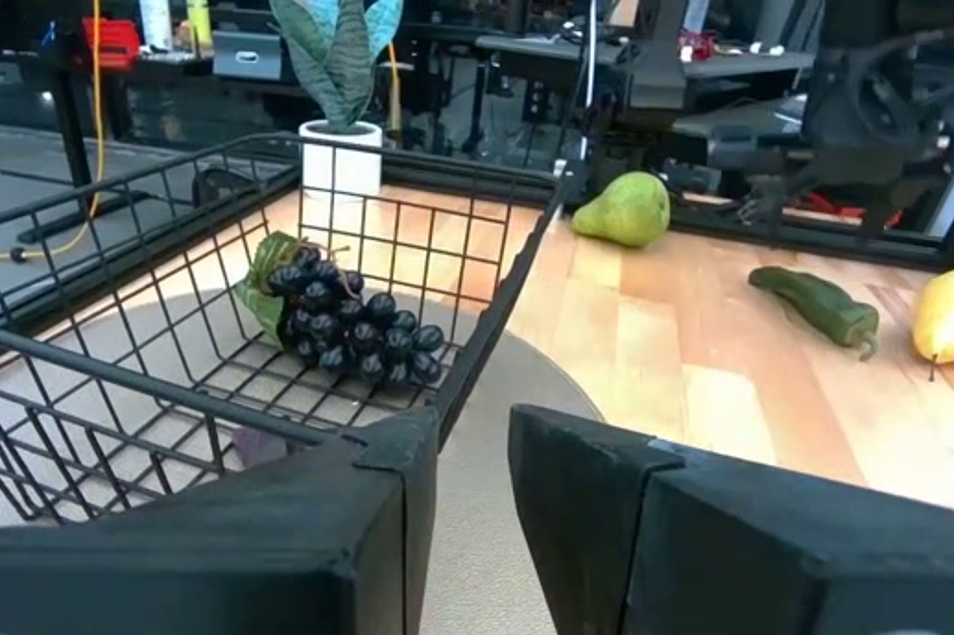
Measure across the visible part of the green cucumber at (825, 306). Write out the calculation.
Physical size ≈ 11.6 cm
Edge pixels: (766, 268), (875, 338)
Size in pixels = sqrt((875 - 766)^2 + (338 - 268)^2) = 130 px
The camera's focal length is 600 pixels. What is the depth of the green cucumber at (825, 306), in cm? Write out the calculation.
Distance = focal length * physical size / size in pixels = 600 * 11.6 / 130 = 53.5 cm
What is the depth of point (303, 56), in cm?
65.3
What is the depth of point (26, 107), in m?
3.532
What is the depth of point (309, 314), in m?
0.387
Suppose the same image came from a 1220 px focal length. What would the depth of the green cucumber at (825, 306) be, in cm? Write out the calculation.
Distance = focal length * physical size / size in pixels = 1220 * 11.6 / 130 = 108.9 cm
